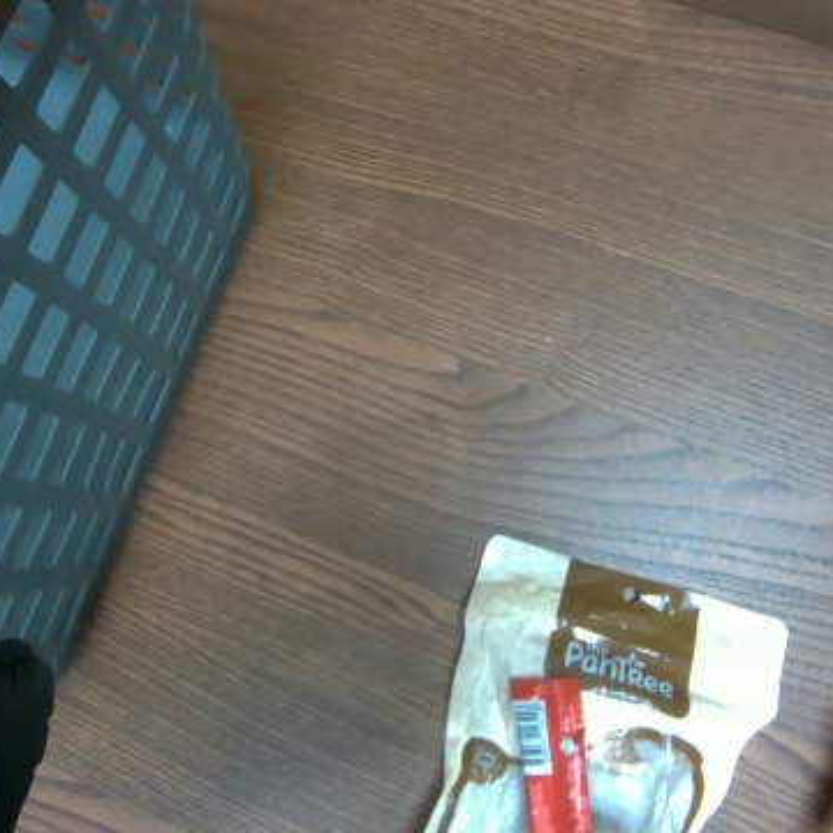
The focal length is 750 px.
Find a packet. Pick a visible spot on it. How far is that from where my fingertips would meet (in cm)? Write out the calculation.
Where the fingertips would meet: at (426, 684), depth ≈ 9.5 cm
Packet: at (669, 655), depth ≈ 37.0 cm
Ahead = object depth - fingertip depth = 37.0 - 9.5 = 27.5 cm
Right of the fingertips ≈ 11.7 cm
Down from the fingertips ≈ 8.3 cm
Total distance = √(ahead² + right² + down²) = √(27.5² + 11.7² + 8.3²) = 31.0 cm
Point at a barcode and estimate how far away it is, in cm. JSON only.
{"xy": [531, 716], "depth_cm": 35.6}
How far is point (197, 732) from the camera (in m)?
0.393
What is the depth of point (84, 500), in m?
0.332
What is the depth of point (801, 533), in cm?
38.9
